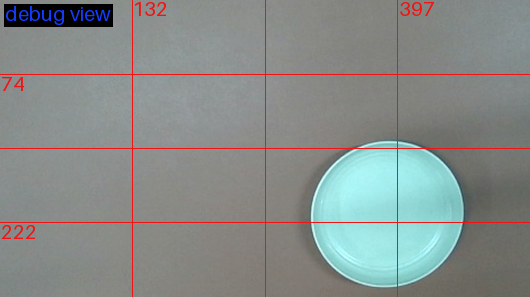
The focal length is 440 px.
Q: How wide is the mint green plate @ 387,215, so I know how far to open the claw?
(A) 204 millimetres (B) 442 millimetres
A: (A) 204 millimetres
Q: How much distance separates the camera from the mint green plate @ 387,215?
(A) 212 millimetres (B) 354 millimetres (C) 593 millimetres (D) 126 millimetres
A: (C) 593 millimetres
